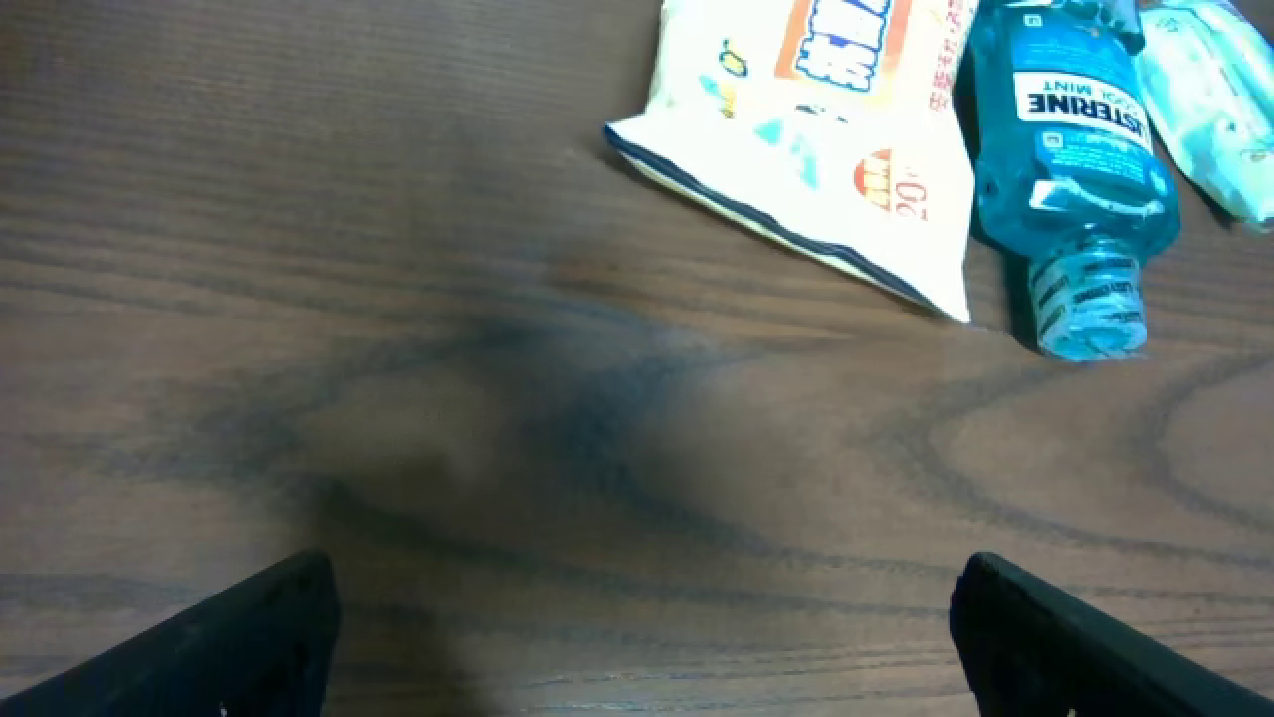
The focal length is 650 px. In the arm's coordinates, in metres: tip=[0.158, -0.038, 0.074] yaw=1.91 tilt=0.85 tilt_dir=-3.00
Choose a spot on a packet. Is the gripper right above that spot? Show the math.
Packet: at (793, 128)
Where the gripper would land: (566, 598)
Offset right in the image ≈ 0.063 m
Offset up in the image ≈ 0.142 m
Image right, in the arm's axes = (cos(yaw), sin(yaw)) = (cos(1.91), sin(1.91)) = (-0.333, 0.943)
Image up, in the arm's axes = (-sin(yaw), cos(yaw)) = (-0.943, -0.333)
Move = offset right × image right + offset up × image up = 0.063 × (-0.333, 0.943) + 0.142 × (-0.943, -0.333) = (-0.155, 0.012) m
Goal = tip + move = (0.158, -0.038) + (-0.155, 0.012) = (0.003, -0.026) m
Distance to move = √((-0.155)² + 0.012²) = 0.155 m
Lined up (within 0.02 m)? 0.155 ≥ 0.02, so no
